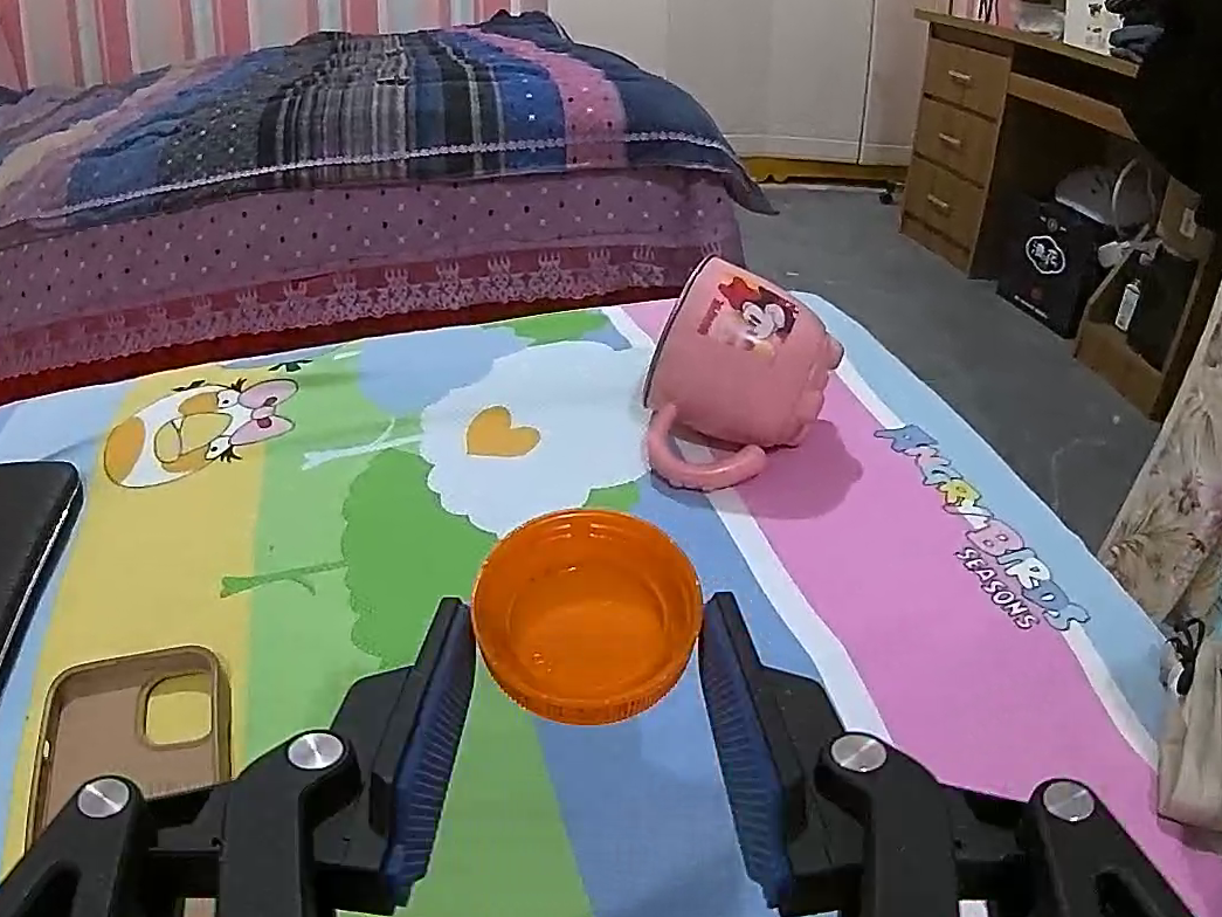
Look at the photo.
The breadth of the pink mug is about 3.0 inches.
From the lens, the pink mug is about 11.5 inches away.
